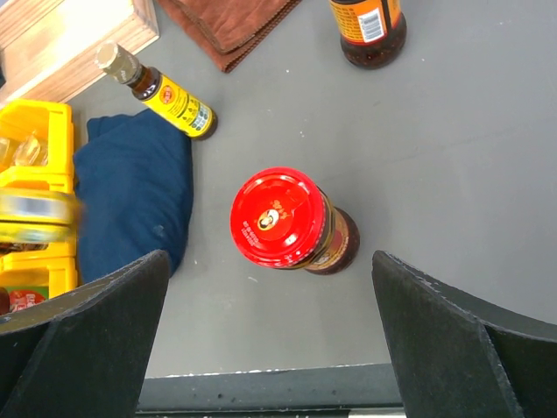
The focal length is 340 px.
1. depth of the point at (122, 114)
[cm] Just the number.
48.7
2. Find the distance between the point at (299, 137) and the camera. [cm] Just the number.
38.1
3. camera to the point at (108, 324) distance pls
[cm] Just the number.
9.4
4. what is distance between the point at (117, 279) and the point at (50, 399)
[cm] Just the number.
3.9
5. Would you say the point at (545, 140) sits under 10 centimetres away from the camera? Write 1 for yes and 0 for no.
0
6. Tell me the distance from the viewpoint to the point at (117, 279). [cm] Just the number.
10.5
